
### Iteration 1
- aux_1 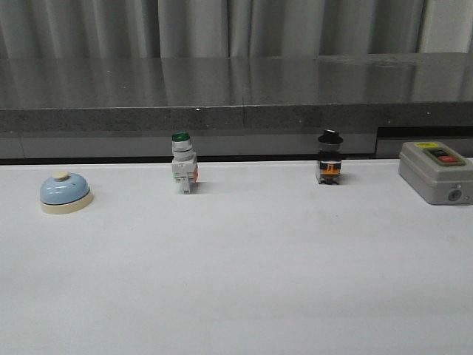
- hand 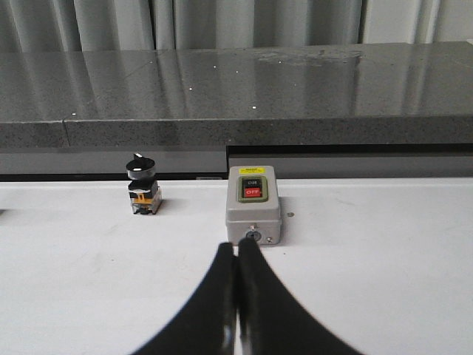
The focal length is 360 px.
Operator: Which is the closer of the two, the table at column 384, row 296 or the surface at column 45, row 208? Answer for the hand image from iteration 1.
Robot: The table at column 384, row 296.
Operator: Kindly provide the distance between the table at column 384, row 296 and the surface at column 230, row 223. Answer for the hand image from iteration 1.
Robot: 160 millimetres.

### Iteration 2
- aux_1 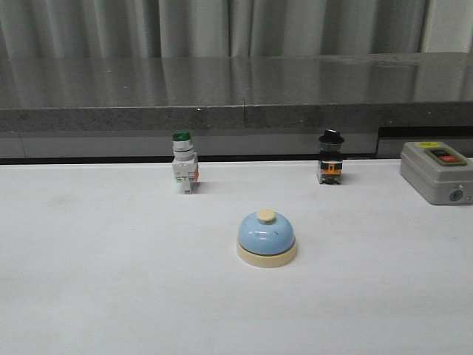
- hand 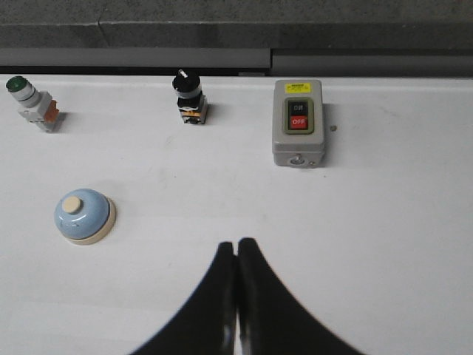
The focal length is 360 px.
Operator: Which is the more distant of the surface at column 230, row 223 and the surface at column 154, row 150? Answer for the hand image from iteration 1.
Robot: The surface at column 154, row 150.
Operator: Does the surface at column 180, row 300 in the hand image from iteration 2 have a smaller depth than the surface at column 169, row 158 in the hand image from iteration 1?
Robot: Yes.
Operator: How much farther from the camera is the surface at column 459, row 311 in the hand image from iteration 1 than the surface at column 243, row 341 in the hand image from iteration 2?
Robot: 220 millimetres.
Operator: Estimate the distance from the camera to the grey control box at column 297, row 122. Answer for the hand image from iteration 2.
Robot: 411 millimetres.
